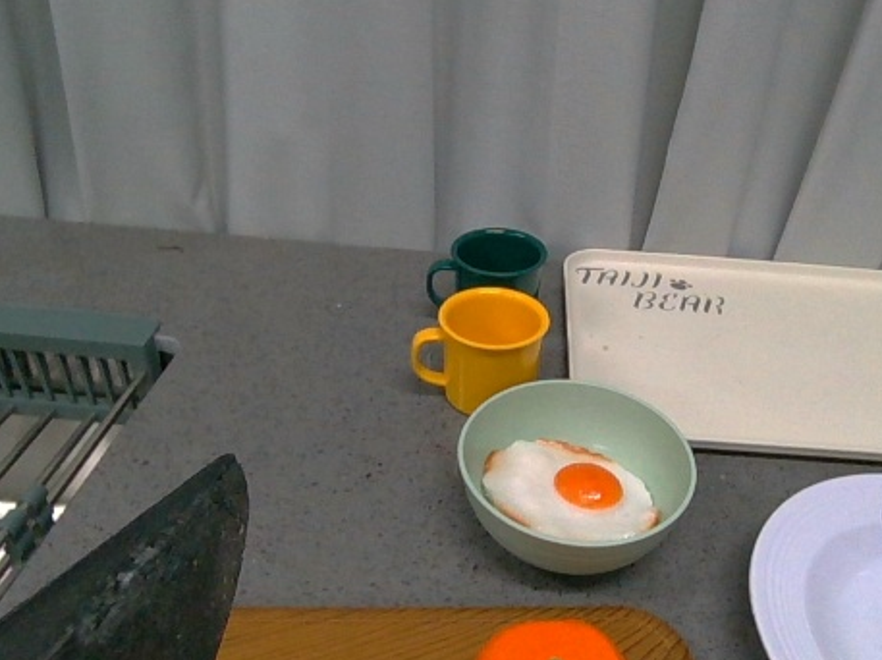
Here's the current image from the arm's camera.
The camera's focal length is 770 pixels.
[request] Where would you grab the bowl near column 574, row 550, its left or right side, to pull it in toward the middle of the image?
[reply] Left.
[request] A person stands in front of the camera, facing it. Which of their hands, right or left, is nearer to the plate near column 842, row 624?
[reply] Left.
